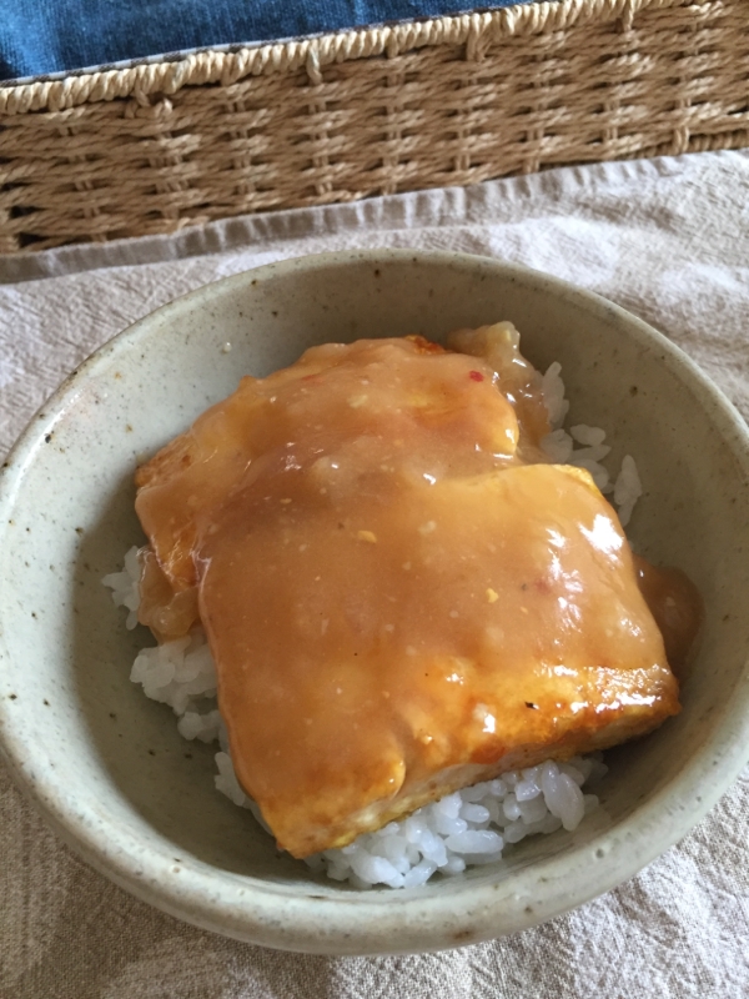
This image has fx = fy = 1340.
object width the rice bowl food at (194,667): 10.1 centimetres
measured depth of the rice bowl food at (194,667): 24.6 centimetres
